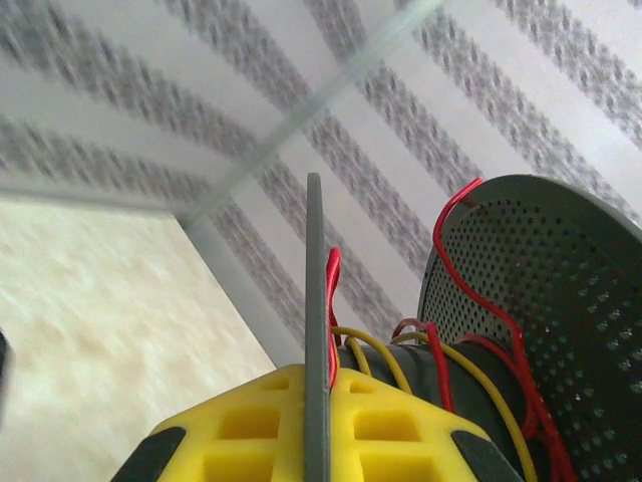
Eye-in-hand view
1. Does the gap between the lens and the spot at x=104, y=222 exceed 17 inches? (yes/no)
yes
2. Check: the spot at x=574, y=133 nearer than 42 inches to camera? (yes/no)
yes
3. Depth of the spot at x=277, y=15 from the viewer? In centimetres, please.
53.8
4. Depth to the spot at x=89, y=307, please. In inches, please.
18.7
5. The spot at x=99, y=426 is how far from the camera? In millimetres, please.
387
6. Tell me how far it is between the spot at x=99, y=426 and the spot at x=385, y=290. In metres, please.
0.505
